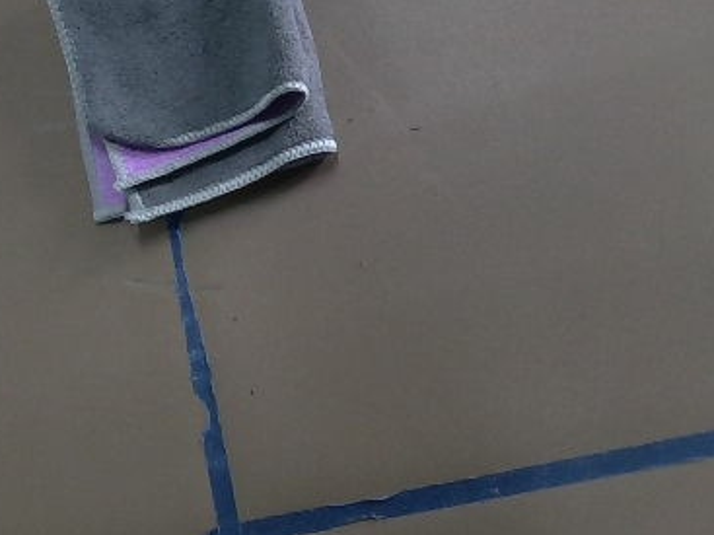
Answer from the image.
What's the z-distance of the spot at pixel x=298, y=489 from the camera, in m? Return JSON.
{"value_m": 0.390}

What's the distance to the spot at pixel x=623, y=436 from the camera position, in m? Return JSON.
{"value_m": 0.373}

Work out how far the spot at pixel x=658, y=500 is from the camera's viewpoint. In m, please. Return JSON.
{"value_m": 0.368}

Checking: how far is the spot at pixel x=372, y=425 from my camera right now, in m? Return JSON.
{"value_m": 0.389}

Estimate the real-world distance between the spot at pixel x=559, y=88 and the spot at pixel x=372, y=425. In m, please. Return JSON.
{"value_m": 0.166}

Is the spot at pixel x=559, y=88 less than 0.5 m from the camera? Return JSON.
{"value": true}

